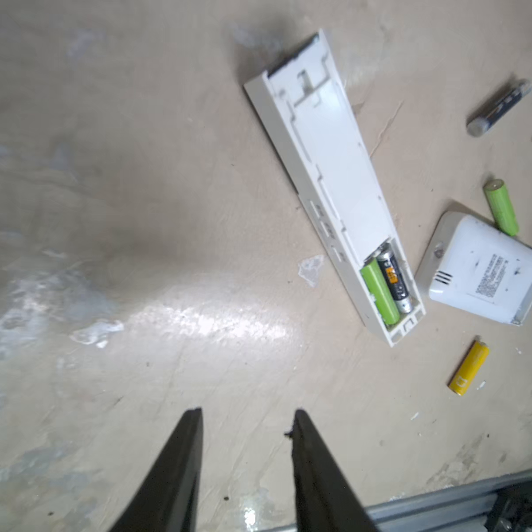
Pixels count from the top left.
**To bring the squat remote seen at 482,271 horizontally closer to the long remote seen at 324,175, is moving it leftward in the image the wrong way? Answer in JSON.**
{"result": "no"}

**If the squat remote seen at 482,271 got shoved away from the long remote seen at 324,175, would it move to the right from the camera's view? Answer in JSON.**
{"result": "yes"}

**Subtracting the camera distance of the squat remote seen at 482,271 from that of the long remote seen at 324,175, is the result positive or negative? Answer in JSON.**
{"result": "negative"}

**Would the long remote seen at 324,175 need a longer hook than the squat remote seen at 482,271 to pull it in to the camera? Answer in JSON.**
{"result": "no"}

